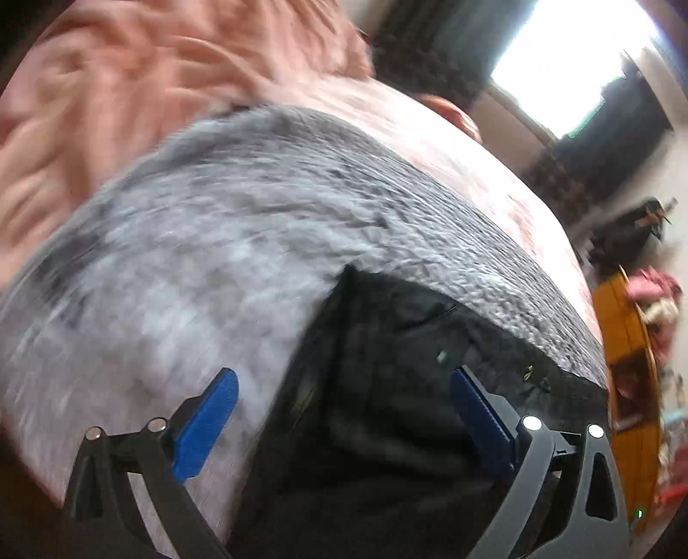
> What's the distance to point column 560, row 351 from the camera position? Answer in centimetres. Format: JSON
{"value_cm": 42.9}
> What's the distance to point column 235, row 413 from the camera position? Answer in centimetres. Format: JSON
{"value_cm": 17.6}
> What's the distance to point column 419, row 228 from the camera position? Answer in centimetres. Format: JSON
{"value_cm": 38.2}
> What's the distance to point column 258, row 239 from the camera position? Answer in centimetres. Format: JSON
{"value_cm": 25.6}
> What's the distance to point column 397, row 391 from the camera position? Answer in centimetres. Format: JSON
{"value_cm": 23.4}
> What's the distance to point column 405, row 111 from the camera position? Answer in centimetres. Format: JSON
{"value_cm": 78.2}
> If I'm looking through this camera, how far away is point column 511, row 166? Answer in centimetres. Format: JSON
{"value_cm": 241.6}
